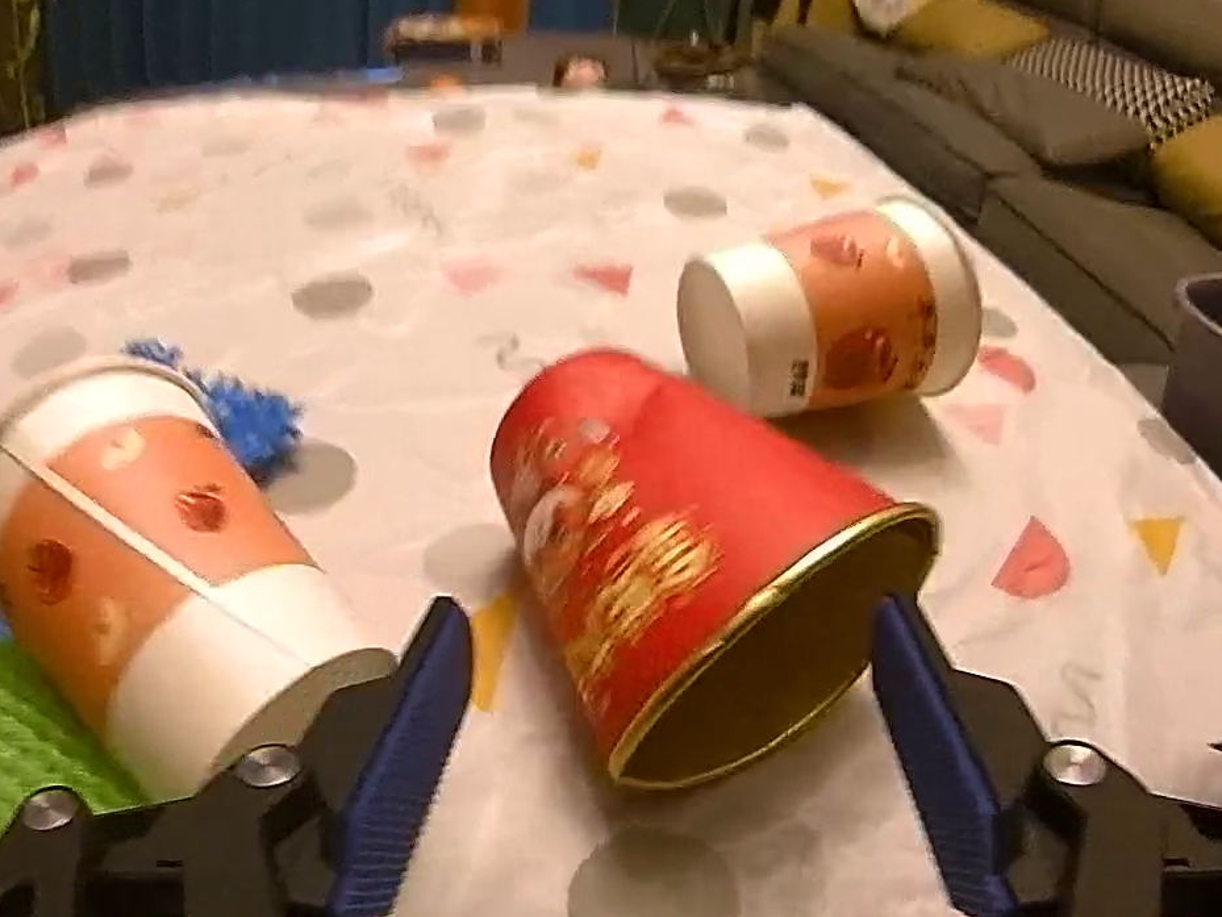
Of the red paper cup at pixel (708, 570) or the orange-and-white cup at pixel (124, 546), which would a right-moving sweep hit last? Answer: The red paper cup.
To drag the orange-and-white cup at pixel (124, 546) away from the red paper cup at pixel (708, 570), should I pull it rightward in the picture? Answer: No.
